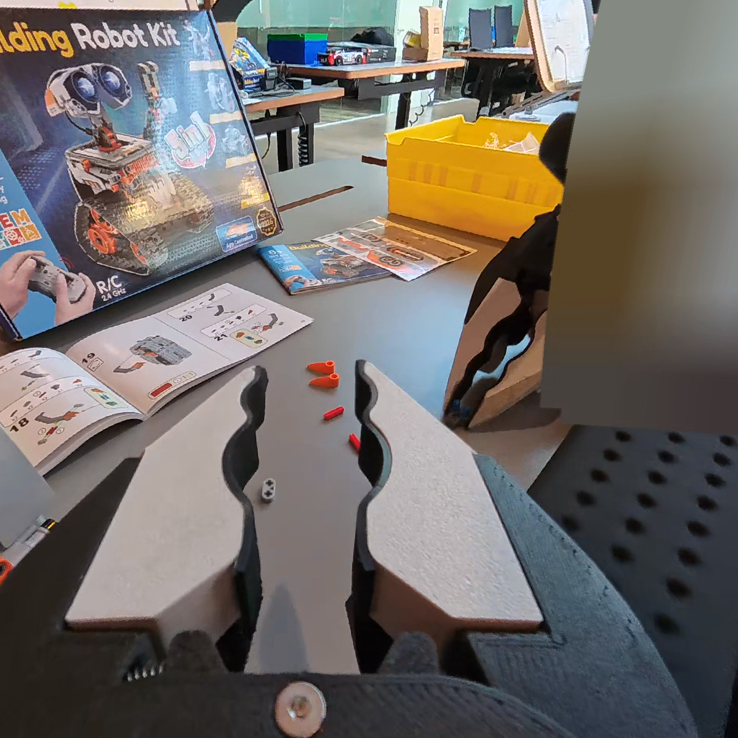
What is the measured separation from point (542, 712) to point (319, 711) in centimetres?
2.8

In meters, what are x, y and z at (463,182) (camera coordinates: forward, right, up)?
(0.598, 0.110, 0.229)

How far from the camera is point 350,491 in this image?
0.844ft

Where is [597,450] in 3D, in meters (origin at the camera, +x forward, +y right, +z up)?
(0.276, 0.132, -0.052)

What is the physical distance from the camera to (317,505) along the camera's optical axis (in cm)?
24.7

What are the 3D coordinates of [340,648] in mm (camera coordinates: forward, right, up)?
(184, -15, -128)

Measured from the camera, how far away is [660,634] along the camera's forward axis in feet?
0.619

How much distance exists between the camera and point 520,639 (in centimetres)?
6.1

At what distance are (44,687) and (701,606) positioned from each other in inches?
9.80

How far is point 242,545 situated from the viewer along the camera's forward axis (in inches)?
2.73

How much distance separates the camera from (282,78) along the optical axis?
2.304 metres

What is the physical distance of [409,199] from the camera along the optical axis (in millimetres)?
657

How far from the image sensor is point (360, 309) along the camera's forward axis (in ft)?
1.452

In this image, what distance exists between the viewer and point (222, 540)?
7.0cm
